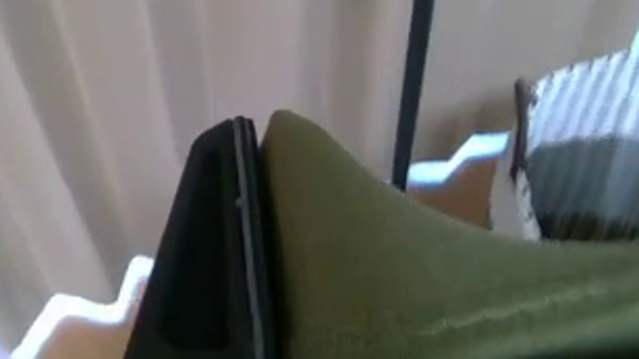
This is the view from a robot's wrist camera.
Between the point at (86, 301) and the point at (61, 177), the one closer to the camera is the point at (61, 177).
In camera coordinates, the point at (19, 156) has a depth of 34.3 in.
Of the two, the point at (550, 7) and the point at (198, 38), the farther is the point at (550, 7).
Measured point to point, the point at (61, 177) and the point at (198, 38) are 10.8 in apart.
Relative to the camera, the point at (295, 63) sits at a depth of 39.1 in.
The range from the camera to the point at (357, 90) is 43.4 in.
